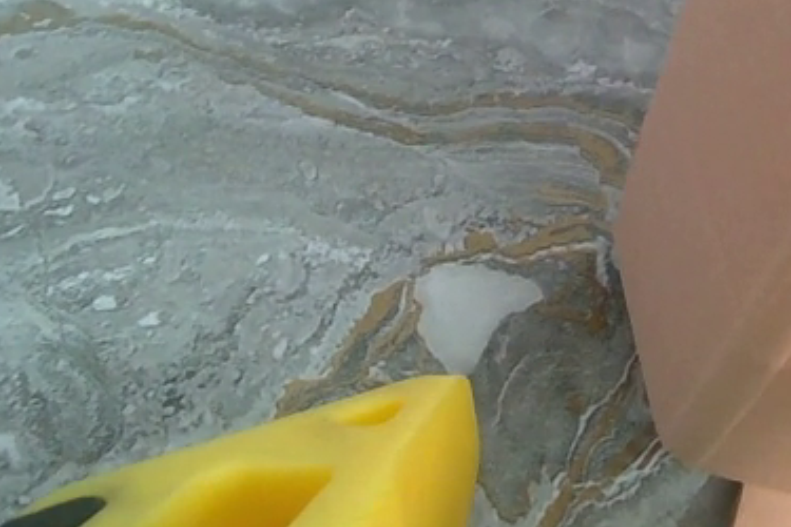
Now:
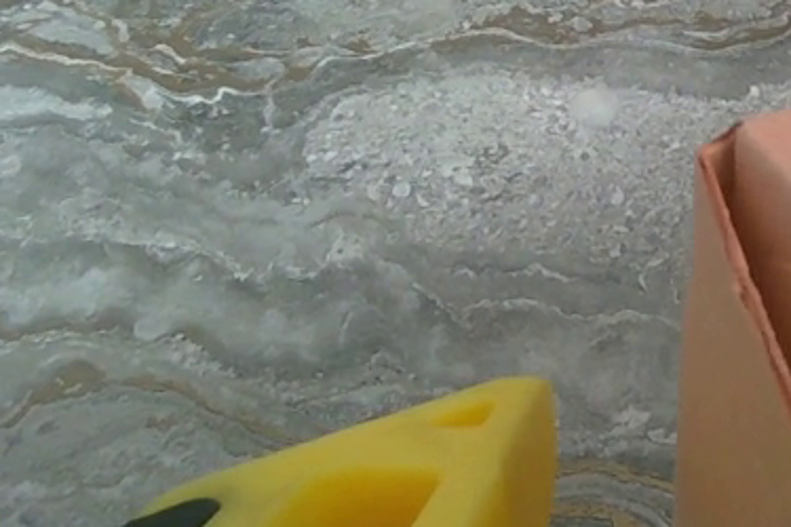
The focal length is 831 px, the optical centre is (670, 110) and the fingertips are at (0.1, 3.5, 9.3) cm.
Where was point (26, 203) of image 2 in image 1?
out of view
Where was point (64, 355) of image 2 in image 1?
out of view
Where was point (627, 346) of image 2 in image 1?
[570, 17]
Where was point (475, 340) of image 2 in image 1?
[438, 5]
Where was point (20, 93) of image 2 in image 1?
out of view
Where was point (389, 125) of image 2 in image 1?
out of view
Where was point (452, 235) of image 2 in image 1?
out of view
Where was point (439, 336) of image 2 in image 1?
[405, 0]
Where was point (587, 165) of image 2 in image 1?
out of view
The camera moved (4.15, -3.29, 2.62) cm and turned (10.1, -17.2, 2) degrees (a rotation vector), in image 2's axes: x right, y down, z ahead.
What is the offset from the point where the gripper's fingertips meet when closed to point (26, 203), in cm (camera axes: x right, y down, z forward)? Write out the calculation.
Same point in image 1: out of view, so can't triangulate
Estimated depth ≈ 16.5 cm
Right of the camera ≈ -13.0 cm
Down from the camera ≈ 1.9 cm
From the fingertips = (right, down, depth) - fingertips = (-13.0, 1.9, 16.5) - (0.1, 3.5, 9.3) = (-13.1, -1.6, 7.2) cm
Is that point where the fingertips would close? no
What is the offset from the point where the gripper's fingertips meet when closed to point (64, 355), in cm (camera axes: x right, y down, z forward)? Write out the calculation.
Same point in image 1: out of view, so can't triangulate
Estimated depth ≈ 14.6 cm
Right of the camera ≈ -10.8 cm
Down from the camera ≈ 4.4 cm
From the fingertips = (right, down, depth) - fingertips = (-10.8, 4.4, 14.6) - (0.1, 3.5, 9.3) = (-10.9, 0.9, 5.3) cm
Is that point where the fingertips would close? no
